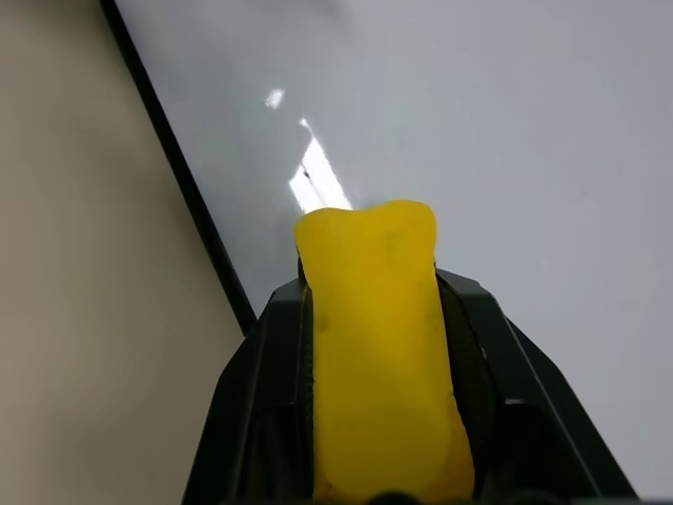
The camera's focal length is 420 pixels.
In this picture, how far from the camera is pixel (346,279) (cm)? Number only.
8.5
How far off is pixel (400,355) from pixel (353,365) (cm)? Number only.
0.9
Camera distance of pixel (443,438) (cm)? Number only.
6.7
